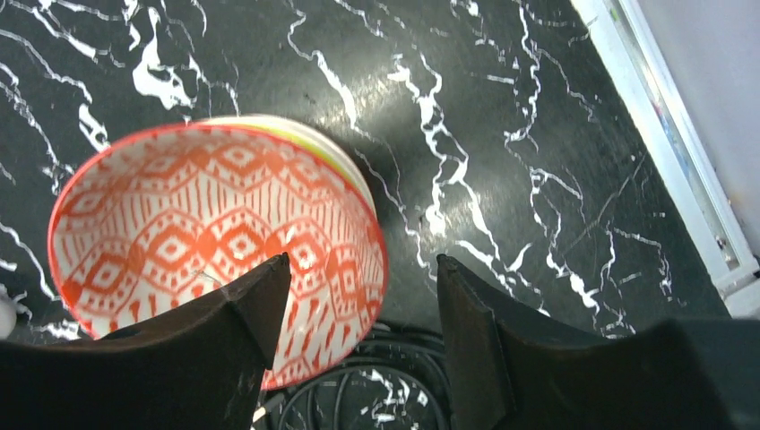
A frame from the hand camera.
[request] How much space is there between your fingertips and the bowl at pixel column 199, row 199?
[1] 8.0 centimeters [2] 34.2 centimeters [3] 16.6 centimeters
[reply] 1
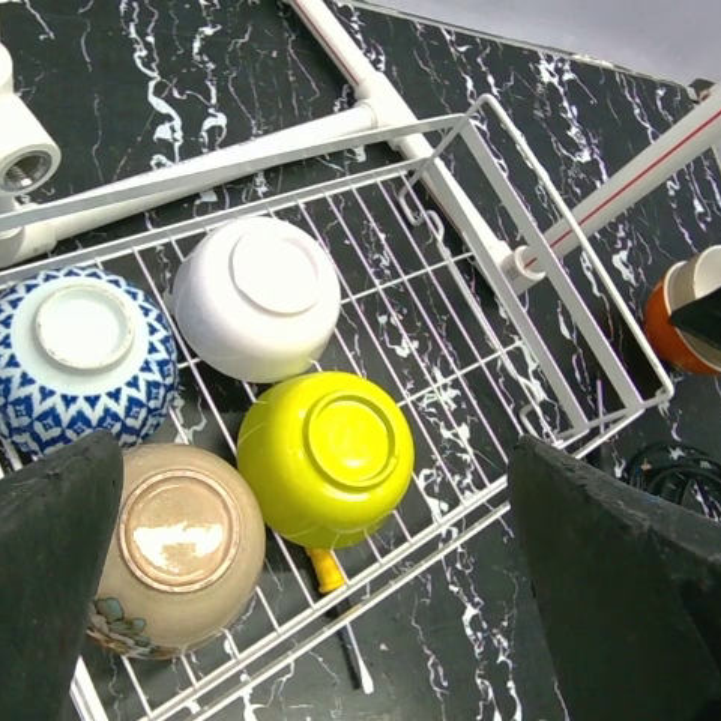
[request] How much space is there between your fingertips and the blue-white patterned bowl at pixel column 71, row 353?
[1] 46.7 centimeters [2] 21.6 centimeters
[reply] 2
